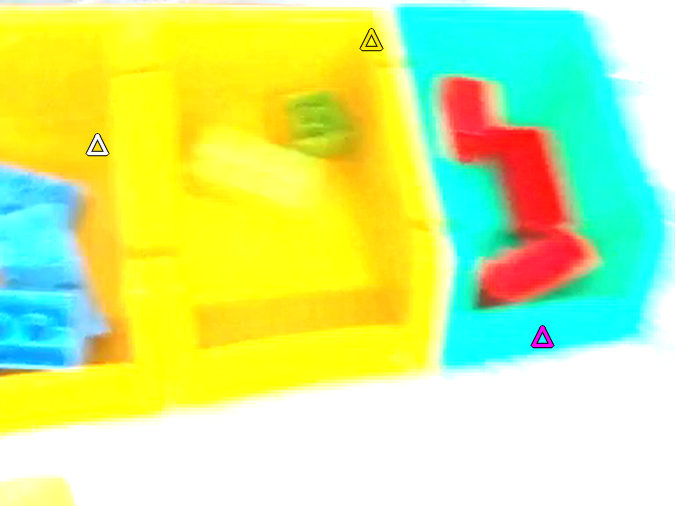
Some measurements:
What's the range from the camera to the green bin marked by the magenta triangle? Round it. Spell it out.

Thirty-four centimetres

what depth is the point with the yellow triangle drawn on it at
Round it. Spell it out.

Thirty-five centimetres

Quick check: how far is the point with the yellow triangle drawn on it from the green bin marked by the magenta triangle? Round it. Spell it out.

Seventeen centimetres

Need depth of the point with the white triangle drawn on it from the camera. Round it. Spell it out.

Thirty-eight centimetres

